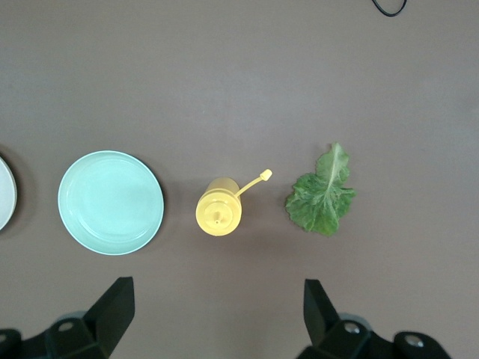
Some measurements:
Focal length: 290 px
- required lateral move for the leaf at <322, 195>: right
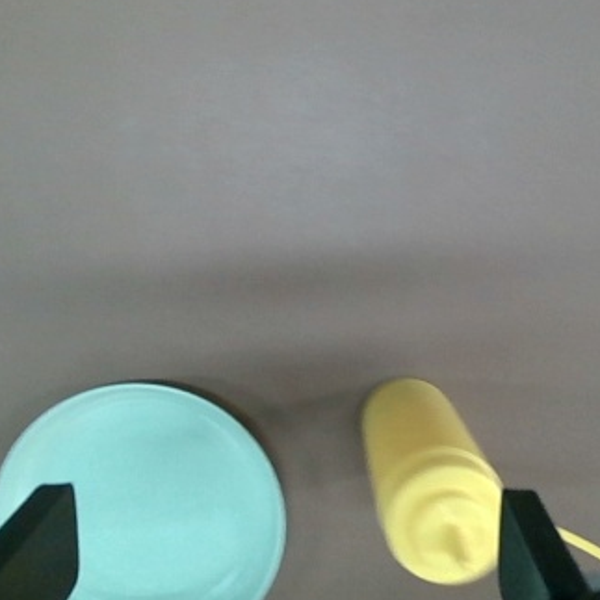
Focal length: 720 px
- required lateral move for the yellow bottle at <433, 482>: right
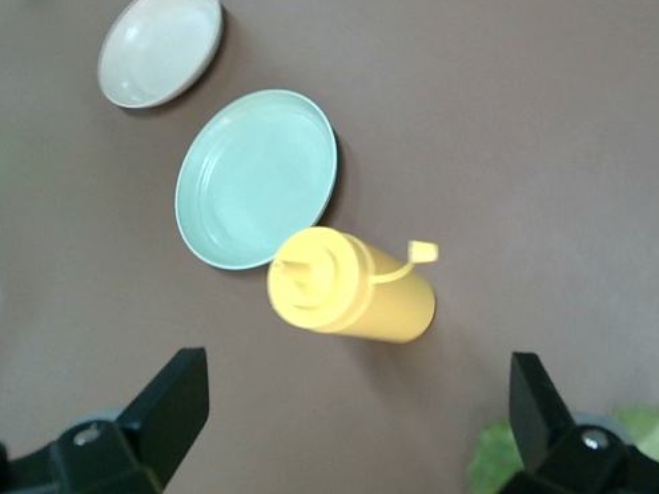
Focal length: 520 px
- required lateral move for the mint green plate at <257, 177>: left
